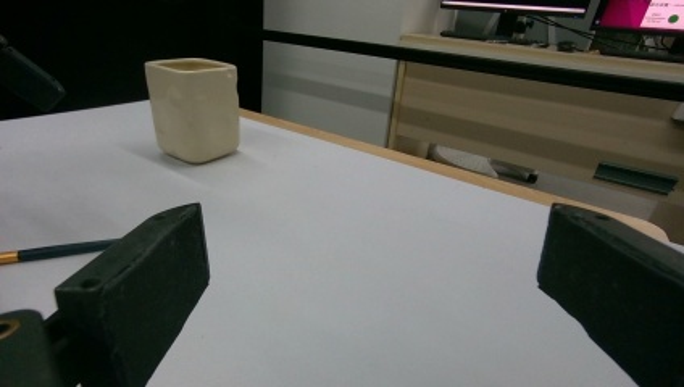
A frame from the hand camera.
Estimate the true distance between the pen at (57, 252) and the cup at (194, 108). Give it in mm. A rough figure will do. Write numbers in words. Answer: one hundred ninety-one millimetres
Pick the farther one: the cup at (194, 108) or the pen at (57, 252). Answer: the cup
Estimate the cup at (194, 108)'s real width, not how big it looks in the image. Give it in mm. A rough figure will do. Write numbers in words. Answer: ninety-six millimetres
